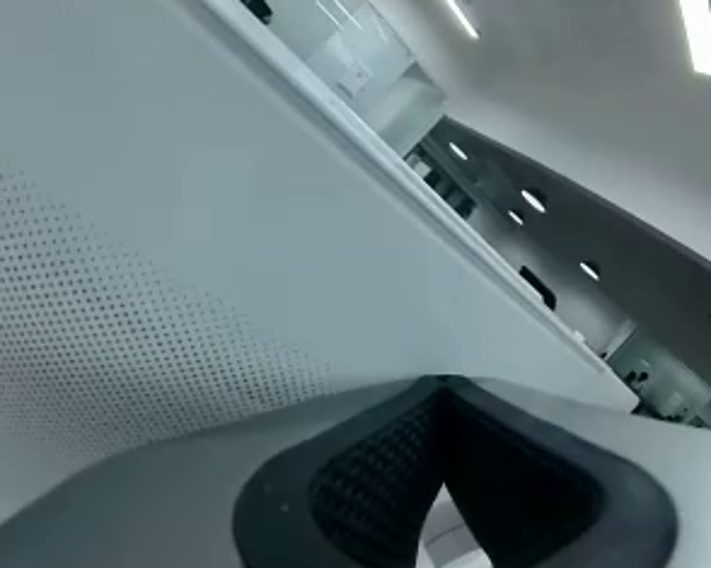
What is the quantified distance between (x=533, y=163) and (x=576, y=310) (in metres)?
2.32

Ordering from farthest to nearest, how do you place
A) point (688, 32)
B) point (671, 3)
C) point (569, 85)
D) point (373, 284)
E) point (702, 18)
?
point (569, 85) → point (671, 3) → point (688, 32) → point (702, 18) → point (373, 284)

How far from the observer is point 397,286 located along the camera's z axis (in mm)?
102

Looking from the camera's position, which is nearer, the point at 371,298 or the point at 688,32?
the point at 371,298

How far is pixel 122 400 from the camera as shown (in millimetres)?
105

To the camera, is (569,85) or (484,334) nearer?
(484,334)

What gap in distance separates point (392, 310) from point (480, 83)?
617.6 centimetres

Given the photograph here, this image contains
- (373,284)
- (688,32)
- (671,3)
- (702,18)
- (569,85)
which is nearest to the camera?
(373,284)

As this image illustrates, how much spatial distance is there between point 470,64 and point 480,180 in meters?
1.91

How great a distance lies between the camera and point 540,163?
3648mm

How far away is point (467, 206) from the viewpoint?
17.884ft

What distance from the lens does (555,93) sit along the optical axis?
3701 mm

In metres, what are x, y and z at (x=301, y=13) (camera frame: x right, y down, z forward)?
(-0.866, -3.402, 3.946)

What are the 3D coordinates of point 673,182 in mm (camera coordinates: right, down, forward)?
(2830, -800, 2397)

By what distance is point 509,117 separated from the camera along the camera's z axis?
13.922 ft

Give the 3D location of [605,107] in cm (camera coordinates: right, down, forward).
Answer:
(274.1, -189.4, 308.1)

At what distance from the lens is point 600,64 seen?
3110 mm

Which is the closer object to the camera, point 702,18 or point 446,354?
point 446,354

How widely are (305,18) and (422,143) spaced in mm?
2591

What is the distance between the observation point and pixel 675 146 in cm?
240.6

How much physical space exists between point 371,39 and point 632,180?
3.88m

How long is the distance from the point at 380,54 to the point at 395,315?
5470mm

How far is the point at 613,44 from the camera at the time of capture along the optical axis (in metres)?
2.70
